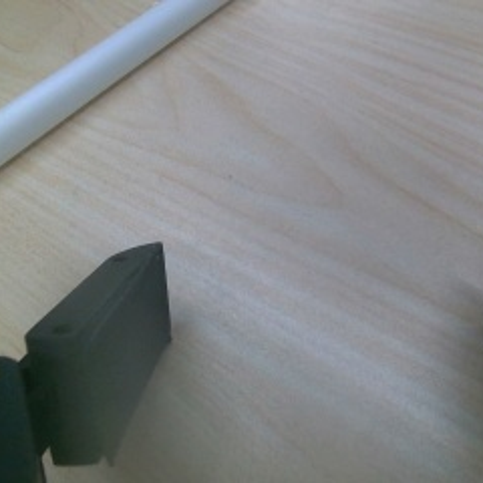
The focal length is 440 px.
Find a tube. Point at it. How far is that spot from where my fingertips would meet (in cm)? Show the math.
Where the fingertips would meet: pixel (325, 266), depth ≈ 11.2 cm
Tube: pixel (37, 111), depth ≈ 13.6 cm
Forward = object depth − fingertip depth = 13.6 − 11.2 = 2.4 cm
Right of the fingertips ≈ -8.8 cm
Down from the fingertips ≈ -4.7 cm
Straight-line distance = √(forward² + right² + down²) = √(2.4² + (-8.8)² + (-4.7)²) = 10.3 cm
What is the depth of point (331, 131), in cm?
13.6
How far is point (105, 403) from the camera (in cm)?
6.5
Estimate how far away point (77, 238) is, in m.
0.118
